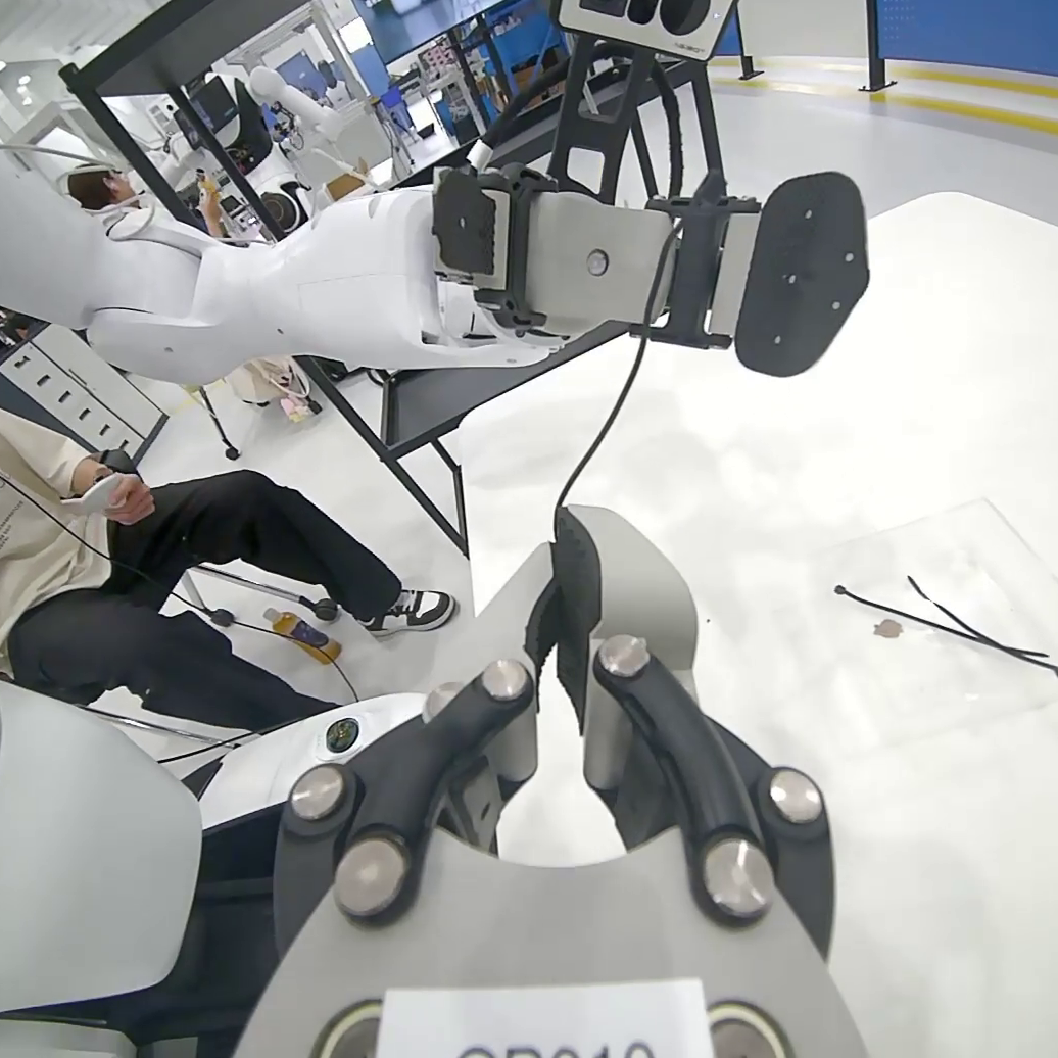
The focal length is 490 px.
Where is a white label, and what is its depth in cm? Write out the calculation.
Pixel: (616, 1018)
Edge pixels: (382, 1018), (707, 1018)
Apparent size = 707 - 382 = 325 px
Actual size ≈ 3.4 cm
Distance = focal length × actual size / apparent size = 490 × 3.4 / 325 = 5.1 cm
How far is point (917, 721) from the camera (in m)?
0.233
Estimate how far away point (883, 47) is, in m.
2.078
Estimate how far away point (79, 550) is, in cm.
85.9
